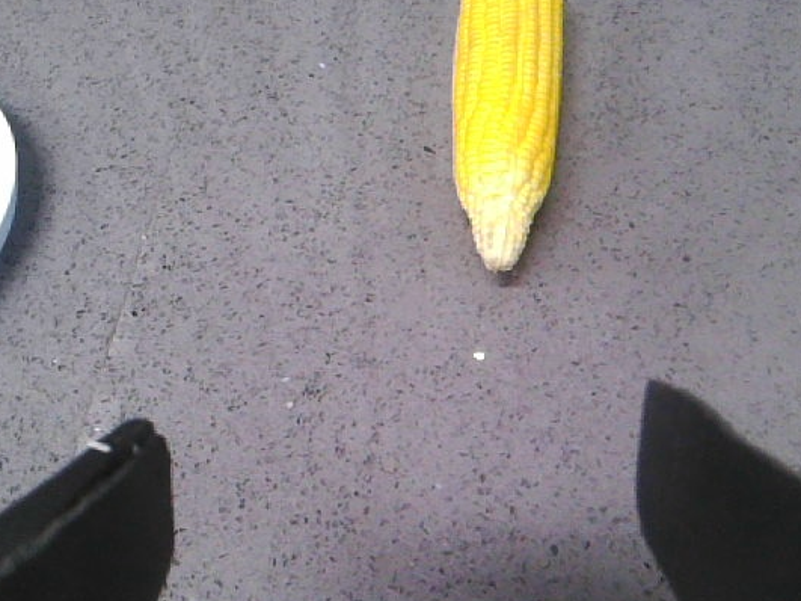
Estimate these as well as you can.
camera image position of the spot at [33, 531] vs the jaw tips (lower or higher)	lower
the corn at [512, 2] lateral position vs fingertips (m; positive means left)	-0.049
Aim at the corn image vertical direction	up
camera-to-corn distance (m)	0.344
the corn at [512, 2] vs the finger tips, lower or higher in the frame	higher
